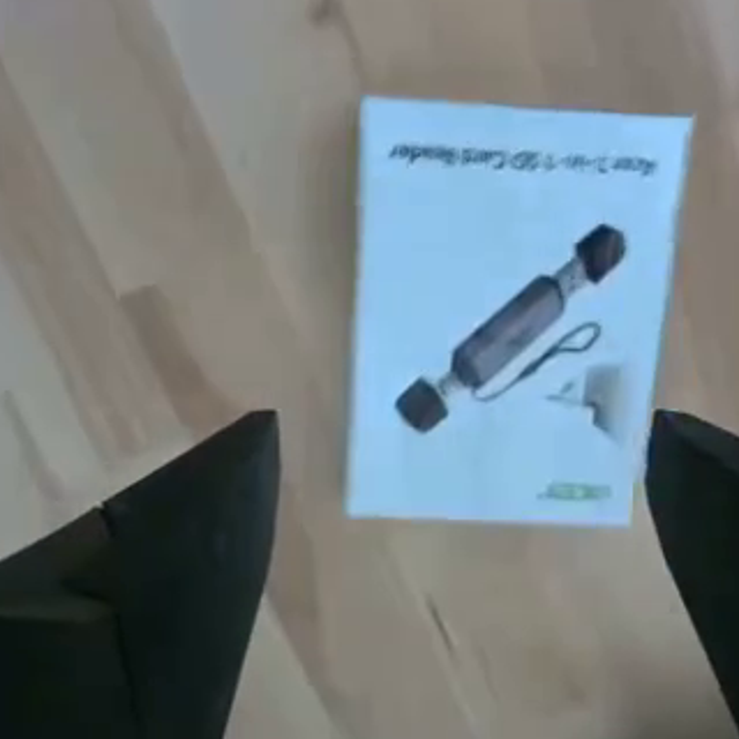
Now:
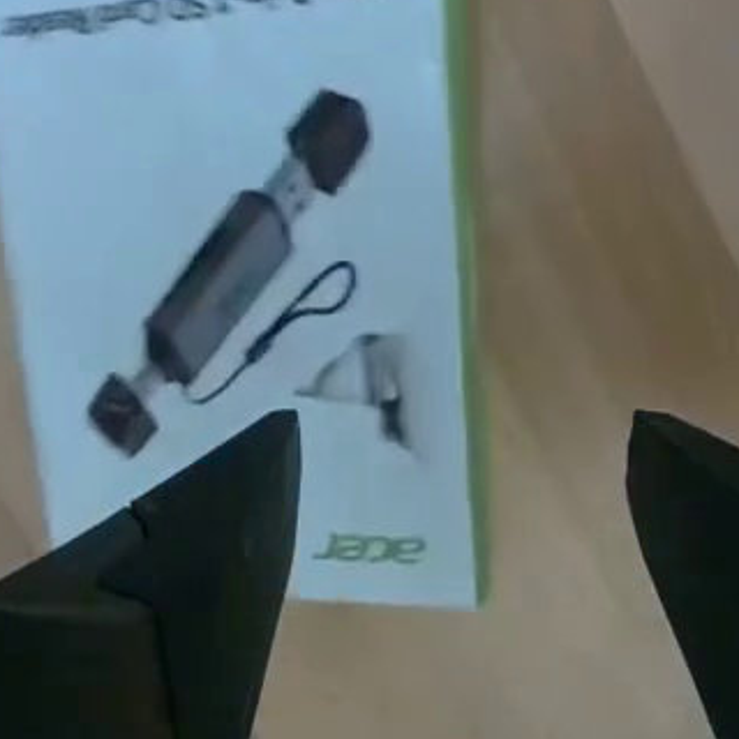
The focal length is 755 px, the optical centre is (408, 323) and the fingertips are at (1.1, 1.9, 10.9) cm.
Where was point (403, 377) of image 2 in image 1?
[610, 392]
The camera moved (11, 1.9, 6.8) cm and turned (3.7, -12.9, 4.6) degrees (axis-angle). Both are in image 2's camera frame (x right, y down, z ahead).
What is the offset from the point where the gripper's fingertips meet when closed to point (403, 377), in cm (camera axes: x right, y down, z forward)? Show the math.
Same point in image 1: (610, 392)
Lens distortion: small
Corrected for the turn = (610, 392) rotated by (-3.7, 12.9, -4.6) degrees = (817, 425)
Disparity in x = 817 - 403 = 414 px
Pixels from centre = 817 - 408 = 409 px
Depth = (focal length * move right - pixels from centre * move ahead) / disparity = (755 * 11 - 409 * 6.8) / 414 = (8305 - 2781.2) / 414 = 5523.8 / 414 = 13.3 cm
Right of the camera = (x - centre x) * depth / focal length = (403 - 408) * 13.3 / 755 = -0.1 cm
Down from the camera = (y - centre y) * depth / focal length = (377 - 323) * 13.3 / 755 = 1.0 cm
From the fingertips = (right, down, depth) - fingertips = (-0.1, 1.0, 13.3) - (1.1, 1.9, 10.9) = (-1.2, -0.9, 2.4) cm
Would the fingertips close on that exact spot? no
